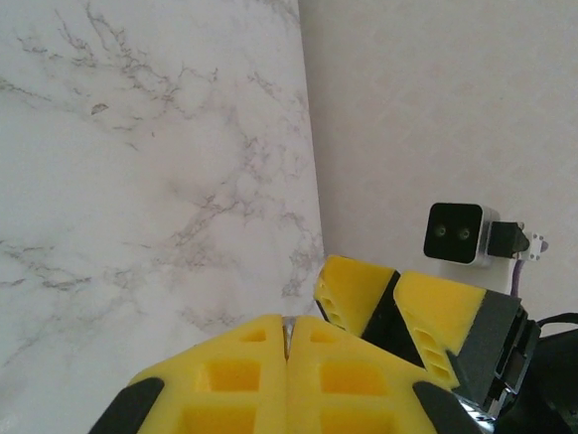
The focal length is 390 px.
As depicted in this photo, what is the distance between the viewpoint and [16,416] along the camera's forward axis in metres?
0.187

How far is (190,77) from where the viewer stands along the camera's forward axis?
1.091ft

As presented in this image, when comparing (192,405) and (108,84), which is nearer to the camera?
(192,405)

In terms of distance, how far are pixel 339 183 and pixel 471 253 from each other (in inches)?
16.97

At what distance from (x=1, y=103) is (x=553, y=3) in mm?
645

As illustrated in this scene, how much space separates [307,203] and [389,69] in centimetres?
25.1

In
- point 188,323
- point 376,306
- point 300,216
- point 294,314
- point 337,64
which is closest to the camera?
point 376,306

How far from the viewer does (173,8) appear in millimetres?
316

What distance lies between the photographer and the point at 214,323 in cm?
34.7

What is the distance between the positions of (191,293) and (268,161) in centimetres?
20.6

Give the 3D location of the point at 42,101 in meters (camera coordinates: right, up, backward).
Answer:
(-0.134, 0.063, -0.208)

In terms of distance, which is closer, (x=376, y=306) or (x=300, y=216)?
(x=376, y=306)

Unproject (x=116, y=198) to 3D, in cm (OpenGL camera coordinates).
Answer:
(-11.3, 1.2, -25.2)

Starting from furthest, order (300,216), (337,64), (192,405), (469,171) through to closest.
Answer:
1. (337,64)
2. (469,171)
3. (300,216)
4. (192,405)

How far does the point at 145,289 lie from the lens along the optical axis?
0.271 metres

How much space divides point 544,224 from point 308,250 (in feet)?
1.156

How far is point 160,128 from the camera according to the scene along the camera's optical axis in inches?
11.58

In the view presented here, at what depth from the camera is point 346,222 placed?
680 millimetres

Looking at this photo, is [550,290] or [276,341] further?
[550,290]

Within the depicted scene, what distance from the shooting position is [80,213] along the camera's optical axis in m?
0.226

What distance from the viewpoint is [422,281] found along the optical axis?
0.186 m

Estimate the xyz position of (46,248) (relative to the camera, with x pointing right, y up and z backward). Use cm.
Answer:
(-13.0, -1.7, -20.5)

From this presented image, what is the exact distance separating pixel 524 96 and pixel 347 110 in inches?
10.14
